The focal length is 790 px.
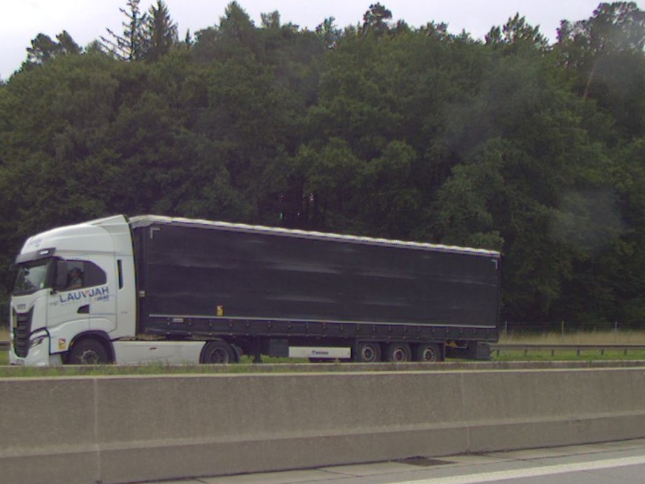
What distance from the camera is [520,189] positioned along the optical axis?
2864 inches

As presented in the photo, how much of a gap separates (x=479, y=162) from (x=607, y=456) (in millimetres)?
58947

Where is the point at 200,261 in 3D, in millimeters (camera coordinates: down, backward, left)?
(485, -21122, 3278)

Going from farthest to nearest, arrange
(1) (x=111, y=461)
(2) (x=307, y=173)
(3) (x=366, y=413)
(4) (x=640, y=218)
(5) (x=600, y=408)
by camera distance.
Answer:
1. (4) (x=640, y=218)
2. (2) (x=307, y=173)
3. (5) (x=600, y=408)
4. (3) (x=366, y=413)
5. (1) (x=111, y=461)

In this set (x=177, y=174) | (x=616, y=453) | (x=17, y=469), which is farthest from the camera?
(x=177, y=174)

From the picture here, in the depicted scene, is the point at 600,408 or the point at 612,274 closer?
the point at 600,408

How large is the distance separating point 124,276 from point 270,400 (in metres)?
12.5

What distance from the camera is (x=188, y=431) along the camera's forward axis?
25.4 feet

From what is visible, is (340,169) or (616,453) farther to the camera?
(340,169)

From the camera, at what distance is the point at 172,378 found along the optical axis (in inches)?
304

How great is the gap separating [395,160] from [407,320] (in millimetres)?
41756

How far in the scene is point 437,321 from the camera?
1060 inches

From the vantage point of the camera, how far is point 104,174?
70696 mm

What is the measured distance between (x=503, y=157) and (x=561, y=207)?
7.10 meters

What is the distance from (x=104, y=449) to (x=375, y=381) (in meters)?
3.57

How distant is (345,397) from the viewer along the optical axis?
9.13 metres

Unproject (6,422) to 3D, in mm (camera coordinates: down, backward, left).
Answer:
(1520, -6557, 2774)

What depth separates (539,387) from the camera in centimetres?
1137

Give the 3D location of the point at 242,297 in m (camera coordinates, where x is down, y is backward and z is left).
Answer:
(1.44, -21.57, 2.21)

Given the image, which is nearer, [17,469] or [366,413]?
[17,469]

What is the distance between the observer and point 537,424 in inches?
440

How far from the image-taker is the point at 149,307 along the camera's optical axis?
20.1 meters

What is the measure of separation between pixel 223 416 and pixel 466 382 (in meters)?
3.71
